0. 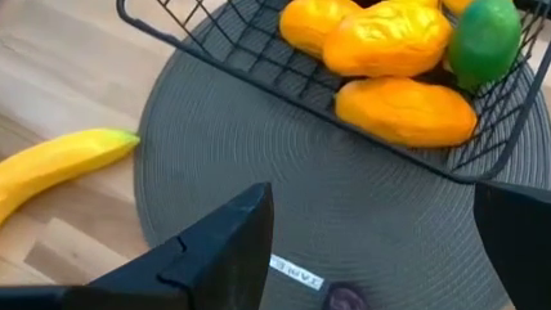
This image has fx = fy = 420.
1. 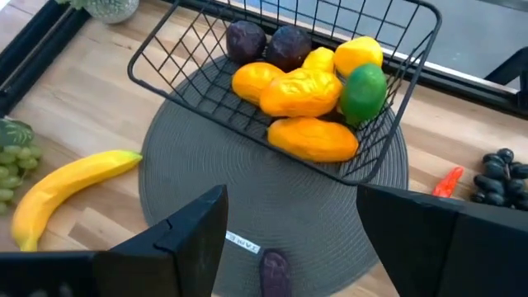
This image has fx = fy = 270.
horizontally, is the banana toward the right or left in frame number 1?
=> Left
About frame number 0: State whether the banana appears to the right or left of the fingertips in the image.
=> Left
